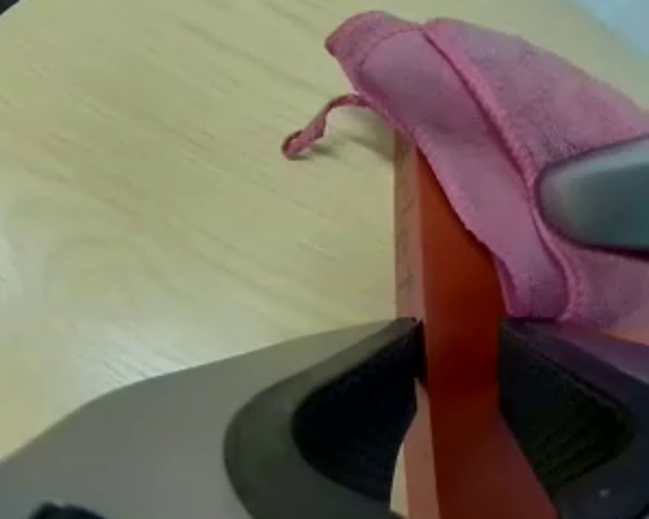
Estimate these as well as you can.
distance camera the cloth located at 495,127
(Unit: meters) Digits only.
0.079
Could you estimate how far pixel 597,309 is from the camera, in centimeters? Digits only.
7.7
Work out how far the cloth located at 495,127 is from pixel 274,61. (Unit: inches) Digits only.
5.6
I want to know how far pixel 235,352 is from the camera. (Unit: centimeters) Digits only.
13.7
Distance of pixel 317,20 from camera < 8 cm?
No
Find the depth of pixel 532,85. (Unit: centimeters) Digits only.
7.0
